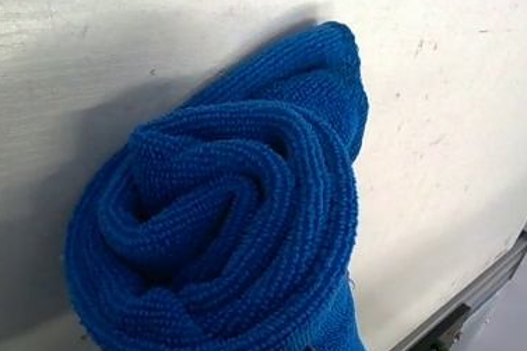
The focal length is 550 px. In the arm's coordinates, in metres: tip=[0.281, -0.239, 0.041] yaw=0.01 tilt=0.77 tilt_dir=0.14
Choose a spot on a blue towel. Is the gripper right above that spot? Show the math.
Blue towel: pixel (208, 244)
Where the gripper would land: (143, 263)
Offset right in the picture ≈ -0.006 m (measured parallel to the ground, though from here the point appears right of the landing spot)
Offset up in the picture ≈ 0.037 m
Picture right, in the arm's axes = (cos(yaw), sin(yaw)) = (cos(0.01), sin(0.01)) = (1.000, 0.010)
Picture up, in the arm's axes = (-sin(yaw), cos(yaw)) = (-0.010, 1.000)
Move = offset right × picture right + offset up × picture up = -0.006 × (1.000, 0.010) + 0.037 × (-0.010, 1.000) = (-0.006, 0.037) m
Target = tip + move = (0.281, -0.239) + (-0.006, 0.037) = (0.275, -0.202) m
Distance to move = √((-0.006)² + 0.037²) = 0.037 m
Lined up (within 0.02 m)? 0.037 ≥ 0.02, so no
